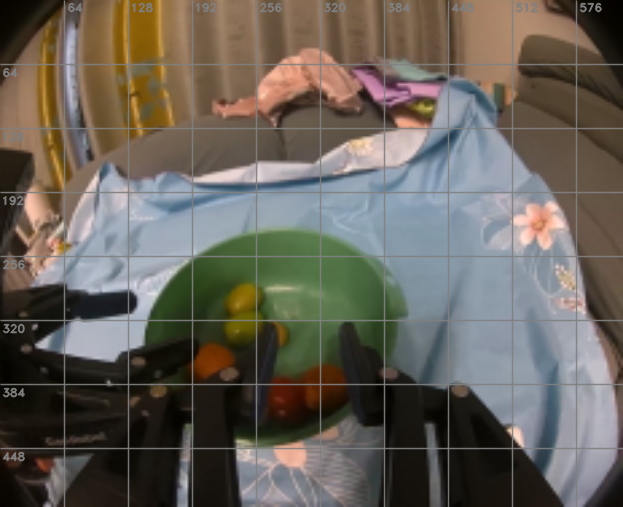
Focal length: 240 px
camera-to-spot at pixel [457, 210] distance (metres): 0.408
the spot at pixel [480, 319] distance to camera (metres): 0.238
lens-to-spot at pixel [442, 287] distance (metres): 0.279
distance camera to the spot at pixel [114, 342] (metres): 0.237
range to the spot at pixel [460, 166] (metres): 0.418
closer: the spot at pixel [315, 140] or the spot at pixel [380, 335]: spot at pixel [380, 335]
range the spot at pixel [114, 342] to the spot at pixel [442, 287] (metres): 0.453
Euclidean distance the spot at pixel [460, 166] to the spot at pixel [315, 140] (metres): 0.329
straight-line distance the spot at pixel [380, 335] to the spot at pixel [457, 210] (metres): 0.373
